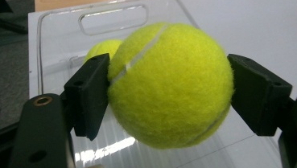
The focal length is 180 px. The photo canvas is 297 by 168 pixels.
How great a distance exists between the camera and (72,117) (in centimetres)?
8.0

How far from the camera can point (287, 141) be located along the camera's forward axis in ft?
0.226

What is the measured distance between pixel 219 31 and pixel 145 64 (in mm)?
255

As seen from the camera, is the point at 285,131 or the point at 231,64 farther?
the point at 231,64

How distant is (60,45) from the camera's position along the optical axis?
0.878 ft

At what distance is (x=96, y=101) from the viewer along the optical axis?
0.284 feet

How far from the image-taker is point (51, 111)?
0.069 m

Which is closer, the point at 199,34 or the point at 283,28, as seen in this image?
the point at 199,34

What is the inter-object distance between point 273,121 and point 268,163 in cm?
14.9

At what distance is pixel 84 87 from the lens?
0.076 metres

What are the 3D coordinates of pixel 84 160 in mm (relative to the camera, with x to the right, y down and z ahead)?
(-65, 78, 182)

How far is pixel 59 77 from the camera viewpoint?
24.1cm

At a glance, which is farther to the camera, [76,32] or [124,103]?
[76,32]

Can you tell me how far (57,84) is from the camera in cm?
23.5

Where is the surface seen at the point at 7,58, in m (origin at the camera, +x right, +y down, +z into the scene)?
(-0.845, -0.156, 1.083)

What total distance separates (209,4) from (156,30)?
0.980 feet

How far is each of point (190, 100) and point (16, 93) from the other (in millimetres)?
1145
